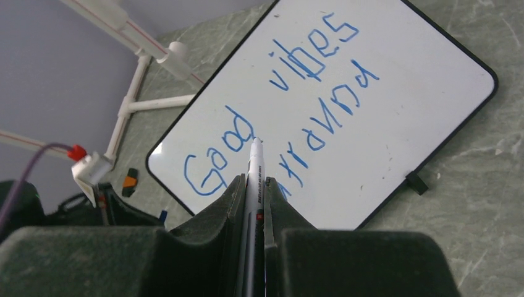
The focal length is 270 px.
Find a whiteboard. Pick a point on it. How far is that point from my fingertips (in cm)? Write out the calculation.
Where the fingertips would meet: at (256, 181), depth ≈ 14.9 cm
Whiteboard: at (346, 81), depth ≈ 36.2 cm
Forward = object depth − fingertip depth = 36.2 − 14.9 = 21.3 cm
Right of the fingertips ≈ 11.3 cm
Down from the fingertips ≈ -10.7 cm
Distance = √(forward² + right² + down²) = √(21.3² + 11.3² + (-10.7)²) = 26.4 cm
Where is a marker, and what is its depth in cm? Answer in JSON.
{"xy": [253, 223], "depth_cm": 10.5}
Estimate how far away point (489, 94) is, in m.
0.339
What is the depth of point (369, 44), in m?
0.356
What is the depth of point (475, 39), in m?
0.402
